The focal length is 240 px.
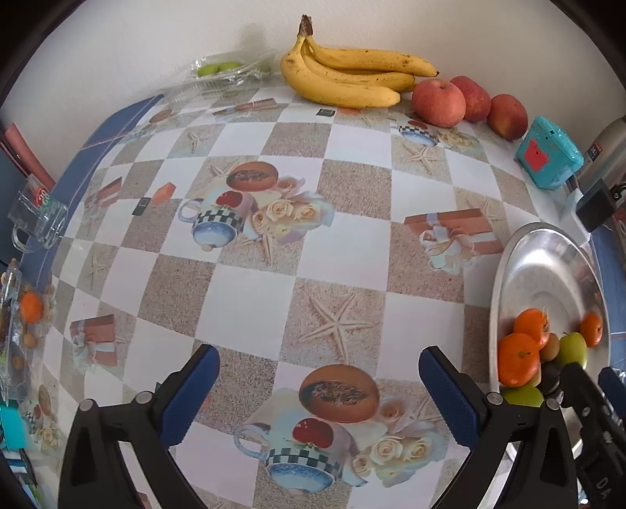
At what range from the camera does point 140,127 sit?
28.2 centimetres

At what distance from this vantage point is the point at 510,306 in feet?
0.520

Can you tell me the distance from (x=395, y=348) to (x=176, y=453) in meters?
0.187

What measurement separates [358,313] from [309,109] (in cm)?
25.6

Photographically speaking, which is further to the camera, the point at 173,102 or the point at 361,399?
the point at 173,102

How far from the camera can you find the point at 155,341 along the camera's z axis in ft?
0.517

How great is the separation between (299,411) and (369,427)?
4.8 centimetres

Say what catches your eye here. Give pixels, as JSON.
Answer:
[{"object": "glass mug", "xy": [37, 215]}, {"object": "bowl", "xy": [548, 255]}]

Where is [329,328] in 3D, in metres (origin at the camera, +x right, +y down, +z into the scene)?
(0.008, 0.036, 0.161)

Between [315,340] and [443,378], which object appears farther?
[315,340]

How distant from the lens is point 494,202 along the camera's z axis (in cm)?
19.6

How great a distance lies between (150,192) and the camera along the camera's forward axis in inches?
8.46

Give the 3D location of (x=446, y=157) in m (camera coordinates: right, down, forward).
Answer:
(0.145, -0.132, 0.218)

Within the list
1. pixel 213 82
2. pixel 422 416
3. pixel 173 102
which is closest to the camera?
pixel 422 416

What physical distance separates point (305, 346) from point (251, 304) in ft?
0.162

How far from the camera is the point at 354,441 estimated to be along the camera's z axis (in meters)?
0.131

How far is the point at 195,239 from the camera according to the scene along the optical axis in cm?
19.0

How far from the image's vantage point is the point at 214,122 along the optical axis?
253 millimetres
